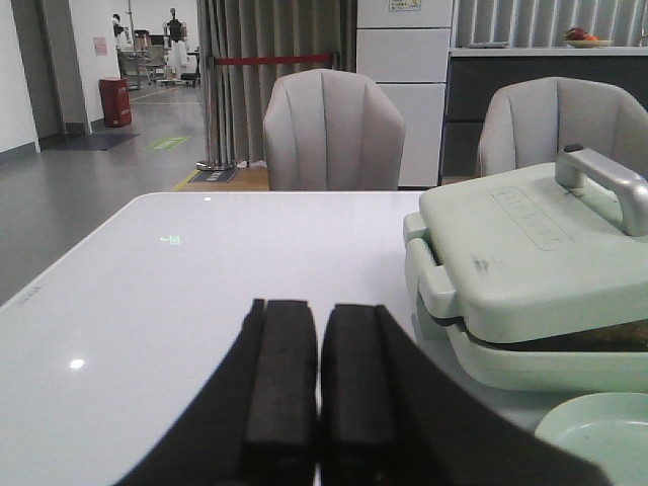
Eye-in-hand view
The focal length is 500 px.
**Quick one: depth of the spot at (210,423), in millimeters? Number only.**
71

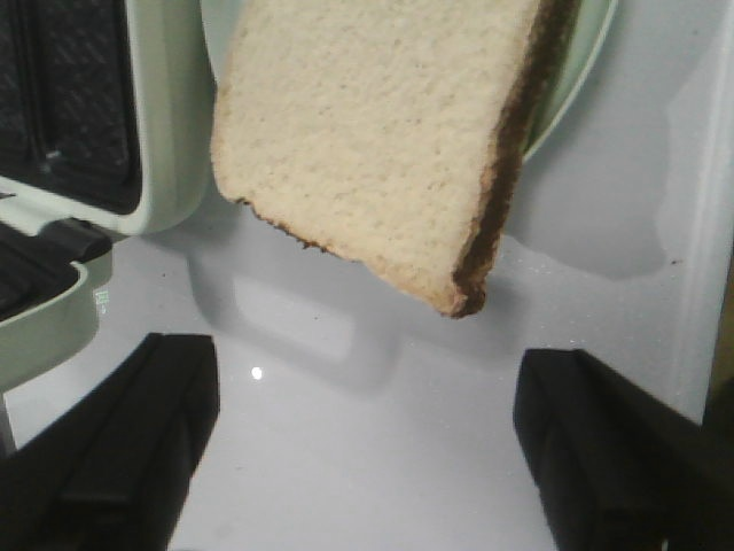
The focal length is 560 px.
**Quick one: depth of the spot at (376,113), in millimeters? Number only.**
185

